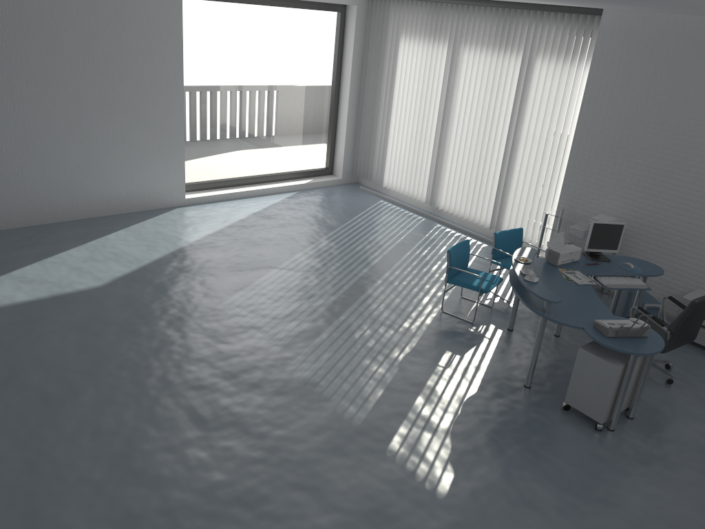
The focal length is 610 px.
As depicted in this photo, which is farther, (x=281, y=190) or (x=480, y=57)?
(x=281, y=190)

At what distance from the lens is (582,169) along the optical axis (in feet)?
24.7

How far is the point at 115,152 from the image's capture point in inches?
322

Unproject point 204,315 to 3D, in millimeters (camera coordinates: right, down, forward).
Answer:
(-1483, 506, 6103)

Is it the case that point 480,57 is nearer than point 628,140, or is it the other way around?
point 628,140

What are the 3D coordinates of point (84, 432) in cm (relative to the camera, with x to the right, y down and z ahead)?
(-192, 120, 437)

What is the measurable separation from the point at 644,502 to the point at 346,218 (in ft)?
19.5

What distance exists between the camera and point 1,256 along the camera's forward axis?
6913mm

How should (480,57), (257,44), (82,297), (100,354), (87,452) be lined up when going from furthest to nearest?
(257,44) > (480,57) > (82,297) > (100,354) > (87,452)

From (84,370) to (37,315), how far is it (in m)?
1.14

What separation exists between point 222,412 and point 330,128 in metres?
7.00

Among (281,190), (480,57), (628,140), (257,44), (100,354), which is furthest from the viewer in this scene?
(281,190)

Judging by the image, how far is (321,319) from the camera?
625 cm

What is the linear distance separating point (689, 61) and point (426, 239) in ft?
12.6

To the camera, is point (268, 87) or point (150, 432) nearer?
point (150, 432)

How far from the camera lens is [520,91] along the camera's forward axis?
815 centimetres

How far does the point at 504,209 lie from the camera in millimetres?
8736

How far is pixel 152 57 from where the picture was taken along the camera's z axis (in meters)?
8.04

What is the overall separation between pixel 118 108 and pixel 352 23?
410 centimetres

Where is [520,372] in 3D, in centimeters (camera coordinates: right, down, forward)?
(155, 100, 565)

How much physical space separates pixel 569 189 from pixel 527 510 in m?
4.74

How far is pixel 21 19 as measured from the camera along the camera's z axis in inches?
274

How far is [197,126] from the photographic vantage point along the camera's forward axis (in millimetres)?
9149
